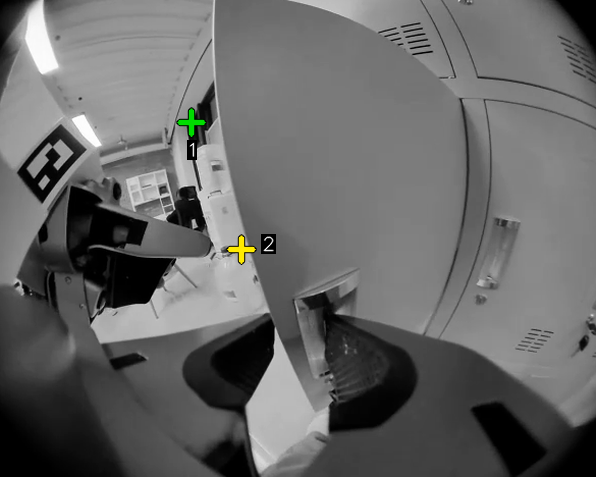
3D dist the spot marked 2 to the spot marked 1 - 3.20 m
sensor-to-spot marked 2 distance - 1.05 m
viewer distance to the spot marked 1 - 2.27 m
